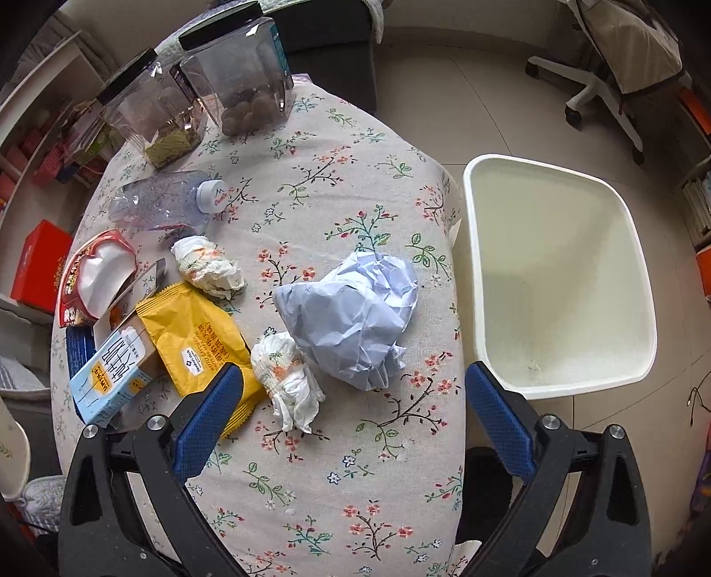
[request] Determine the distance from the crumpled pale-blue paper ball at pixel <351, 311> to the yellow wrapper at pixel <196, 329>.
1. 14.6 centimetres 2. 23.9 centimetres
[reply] 1. 14.6 centimetres
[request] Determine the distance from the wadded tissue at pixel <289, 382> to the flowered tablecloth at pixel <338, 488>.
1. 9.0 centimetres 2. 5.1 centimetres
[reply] 1. 9.0 centimetres
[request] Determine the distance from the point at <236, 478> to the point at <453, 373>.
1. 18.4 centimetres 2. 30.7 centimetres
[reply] 1. 18.4 centimetres
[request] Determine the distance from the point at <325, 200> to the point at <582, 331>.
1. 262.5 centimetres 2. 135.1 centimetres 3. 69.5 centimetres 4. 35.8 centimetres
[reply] 4. 35.8 centimetres
